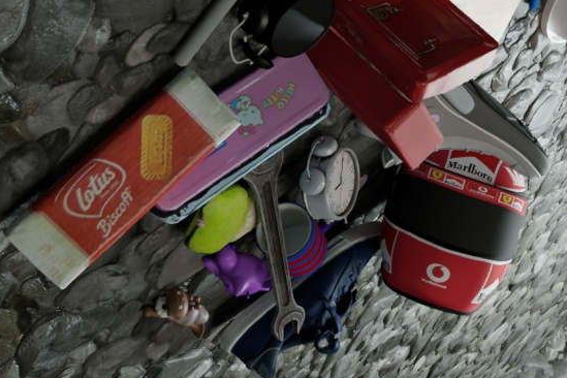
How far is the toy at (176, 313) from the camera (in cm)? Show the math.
Edges: (143, 306), (205, 330)
Actual size ≈ 8.0 cm
Size in pixels = √((205 - 143)² + (330 - 306)²) = 66 px
Focal length ≈ 950 px
Depth = focal length × actual size / size in pixels = 950 × 8.0 / 66 = 115.2 cm
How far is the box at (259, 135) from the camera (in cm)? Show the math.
Edges: (152, 212), (327, 88)
Actual size ≈ 22.4 cm
Size in pixels = √((327 - 152)² + (212 - 88)²) = 214 px
Depth = focal length × actual size / size in pixels = 950 × 22.4 / 214 = 99.4 cm
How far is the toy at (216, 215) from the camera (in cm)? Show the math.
Edges: (185, 243), (251, 199)
Actual size ≈ 9.2 cm
Size in pixels = √((251 - 185)² + (243 - 199)²) = 79 px
Depth = focal length × actual size / size in pixels = 950 × 9.2 / 79 = 110.6 cm
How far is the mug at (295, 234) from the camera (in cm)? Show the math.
Edges: (278, 209), (326, 255)
Actual size ≈ 8.5 cm
Size in pixels = √((326 - 278)² + (255 - 209)²) = 66 px
Depth = focal length × actual size / size in pixels = 950 × 8.5 / 66 = 122.3 cm
